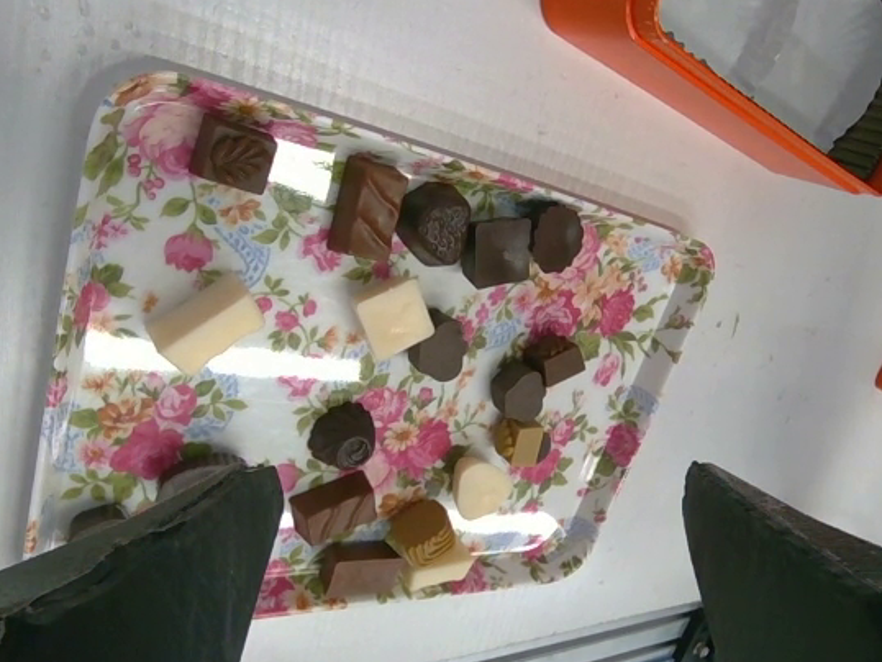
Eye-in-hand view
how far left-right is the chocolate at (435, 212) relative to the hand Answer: Left: 0.7 inches
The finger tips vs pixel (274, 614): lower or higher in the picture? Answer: Higher
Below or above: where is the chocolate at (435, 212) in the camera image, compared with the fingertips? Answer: Above
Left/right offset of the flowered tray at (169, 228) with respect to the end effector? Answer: Left: 4.1 inches
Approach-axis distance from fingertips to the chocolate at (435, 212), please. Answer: About 5.7 inches
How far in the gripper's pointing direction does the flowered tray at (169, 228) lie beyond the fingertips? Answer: About 4.4 inches
